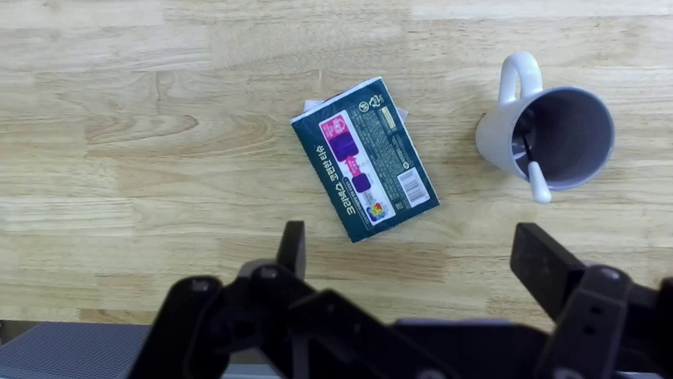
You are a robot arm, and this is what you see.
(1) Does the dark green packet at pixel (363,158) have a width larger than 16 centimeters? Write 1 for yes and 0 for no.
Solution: 0
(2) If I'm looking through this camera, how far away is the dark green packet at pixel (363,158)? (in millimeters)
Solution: About 426 millimeters
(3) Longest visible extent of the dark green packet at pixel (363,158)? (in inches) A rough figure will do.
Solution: About 6 inches
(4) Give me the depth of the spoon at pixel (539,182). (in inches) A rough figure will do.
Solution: About 12 inches
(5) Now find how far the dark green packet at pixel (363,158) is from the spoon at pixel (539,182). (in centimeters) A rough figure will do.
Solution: About 18 centimeters
